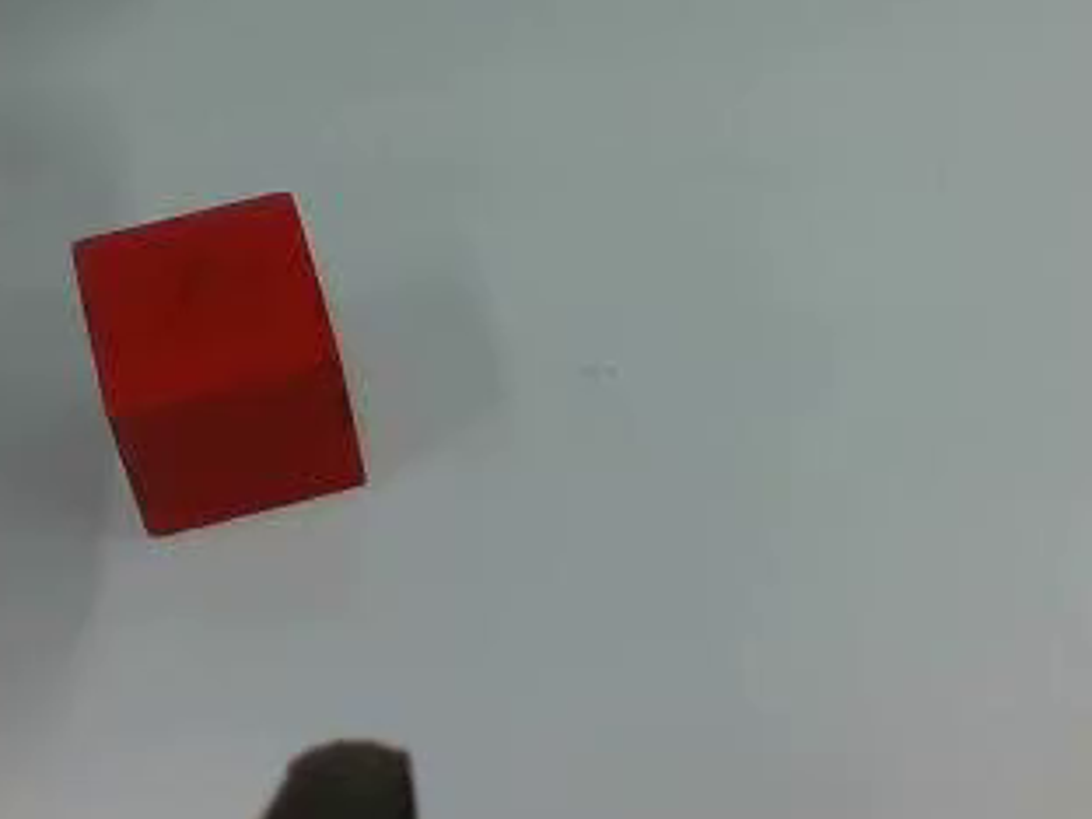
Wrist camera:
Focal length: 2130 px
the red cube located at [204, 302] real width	4.7 centimetres.
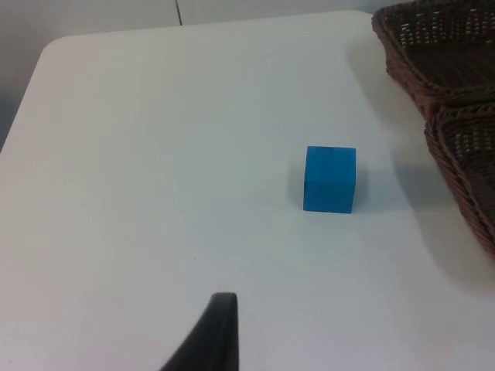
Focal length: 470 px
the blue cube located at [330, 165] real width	4.8 centimetres.
